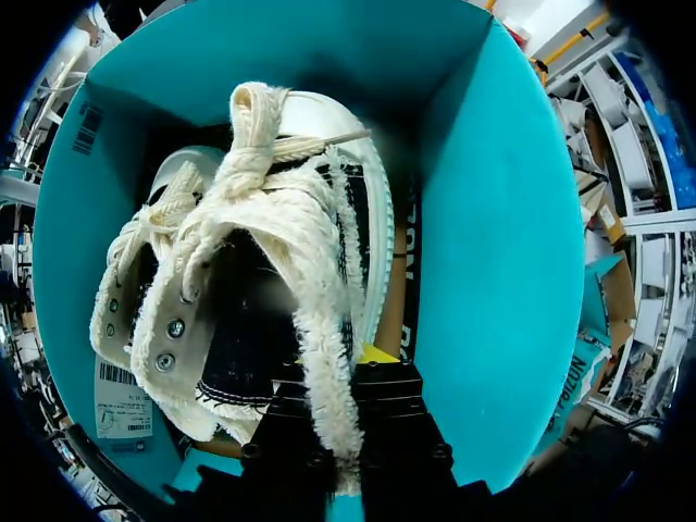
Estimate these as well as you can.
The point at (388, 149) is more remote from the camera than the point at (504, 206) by 9.9 centimetres.
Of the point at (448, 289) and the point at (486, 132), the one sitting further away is the point at (448, 289).
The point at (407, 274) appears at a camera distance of 18.8 centimetres.
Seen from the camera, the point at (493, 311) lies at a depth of 9.9 centimetres.
